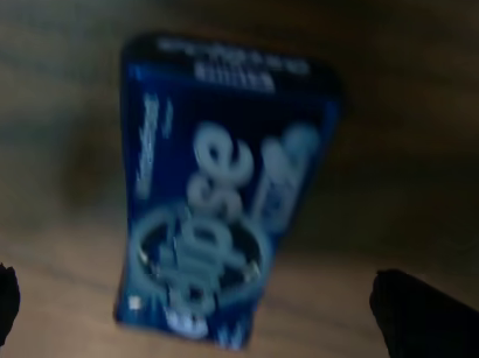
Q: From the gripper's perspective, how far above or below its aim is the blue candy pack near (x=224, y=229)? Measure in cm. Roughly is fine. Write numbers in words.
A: up: two centimetres
